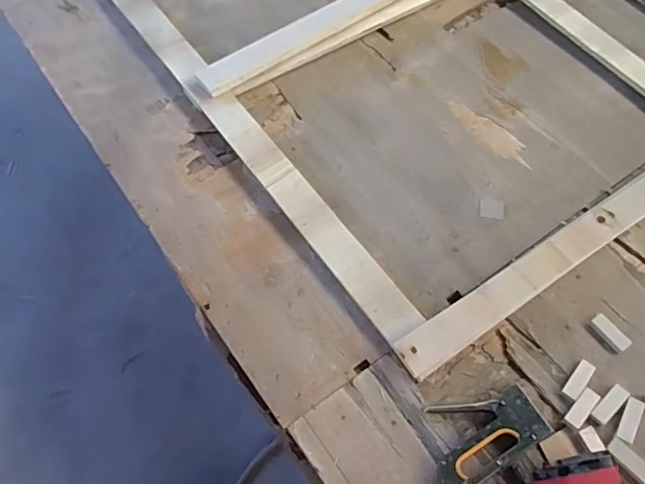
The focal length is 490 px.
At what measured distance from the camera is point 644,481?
0.567m

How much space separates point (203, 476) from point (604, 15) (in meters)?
1.428

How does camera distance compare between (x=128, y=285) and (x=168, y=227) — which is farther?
(x=128, y=285)

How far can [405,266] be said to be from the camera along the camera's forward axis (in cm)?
77.8

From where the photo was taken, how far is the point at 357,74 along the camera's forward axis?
997 millimetres

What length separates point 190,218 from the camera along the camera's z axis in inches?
33.64

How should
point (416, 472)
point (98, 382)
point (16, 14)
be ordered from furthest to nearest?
1. point (98, 382)
2. point (16, 14)
3. point (416, 472)

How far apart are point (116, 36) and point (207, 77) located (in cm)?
26.2

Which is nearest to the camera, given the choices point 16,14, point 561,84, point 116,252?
point 561,84

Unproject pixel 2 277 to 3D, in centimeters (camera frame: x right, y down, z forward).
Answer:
(-88.2, 11.4, 153.4)

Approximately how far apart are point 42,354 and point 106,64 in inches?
32.17

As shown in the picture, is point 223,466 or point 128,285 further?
point 128,285

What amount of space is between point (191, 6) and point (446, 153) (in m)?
0.627

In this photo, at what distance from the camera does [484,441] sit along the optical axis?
24.10 inches

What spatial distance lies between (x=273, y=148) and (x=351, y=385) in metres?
0.423

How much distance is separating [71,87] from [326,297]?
643 millimetres

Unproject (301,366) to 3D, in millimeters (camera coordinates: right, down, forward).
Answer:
(-26, 181, 706)

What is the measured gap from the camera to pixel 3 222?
1.625 metres

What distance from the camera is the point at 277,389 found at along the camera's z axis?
0.693m

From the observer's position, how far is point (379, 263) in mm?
776

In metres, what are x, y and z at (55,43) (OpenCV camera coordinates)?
(-0.501, -0.372, 1.083)

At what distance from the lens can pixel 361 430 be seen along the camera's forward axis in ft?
2.135

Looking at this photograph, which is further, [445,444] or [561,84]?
[561,84]
